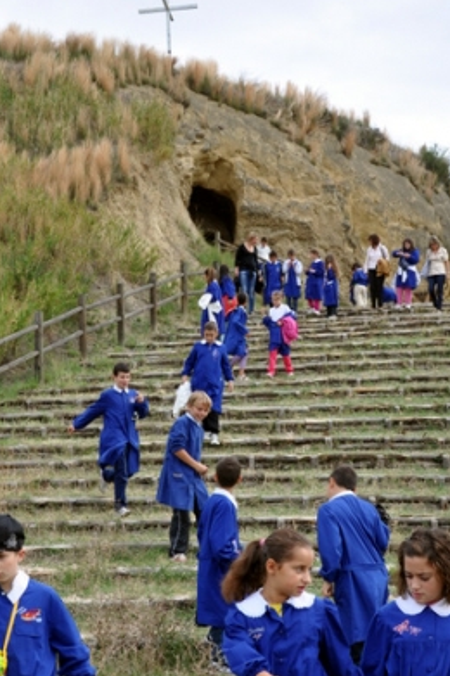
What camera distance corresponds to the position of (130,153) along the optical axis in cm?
2766

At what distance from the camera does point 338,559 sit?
21.4ft

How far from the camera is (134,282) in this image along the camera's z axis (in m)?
23.4

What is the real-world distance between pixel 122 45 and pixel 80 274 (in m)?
13.3

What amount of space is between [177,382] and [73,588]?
8.31 metres

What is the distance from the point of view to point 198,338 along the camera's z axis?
2046cm

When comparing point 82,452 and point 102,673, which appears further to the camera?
point 82,452

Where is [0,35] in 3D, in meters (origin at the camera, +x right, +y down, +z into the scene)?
(-5.91, -7.96, 32.96)

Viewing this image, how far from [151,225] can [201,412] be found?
17.6 metres

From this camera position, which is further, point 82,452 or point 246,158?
point 246,158

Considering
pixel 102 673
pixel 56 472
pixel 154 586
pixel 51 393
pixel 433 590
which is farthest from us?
pixel 51 393

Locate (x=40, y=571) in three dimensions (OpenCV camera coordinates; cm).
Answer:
(-143, 181, 942)

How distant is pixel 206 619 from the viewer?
733 cm

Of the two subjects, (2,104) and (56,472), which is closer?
(56,472)

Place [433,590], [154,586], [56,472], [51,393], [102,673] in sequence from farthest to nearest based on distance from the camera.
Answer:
1. [51,393]
2. [56,472]
3. [154,586]
4. [102,673]
5. [433,590]

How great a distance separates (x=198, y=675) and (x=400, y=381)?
9345mm

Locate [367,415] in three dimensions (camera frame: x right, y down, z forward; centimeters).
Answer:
(169, 92, 1457)

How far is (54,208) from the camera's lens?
23.2 metres

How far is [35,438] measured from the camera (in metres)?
15.0

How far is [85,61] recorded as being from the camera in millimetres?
32284

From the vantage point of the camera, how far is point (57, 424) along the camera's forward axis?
15.4m

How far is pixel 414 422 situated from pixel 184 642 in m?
7.01

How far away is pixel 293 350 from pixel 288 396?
308 centimetres
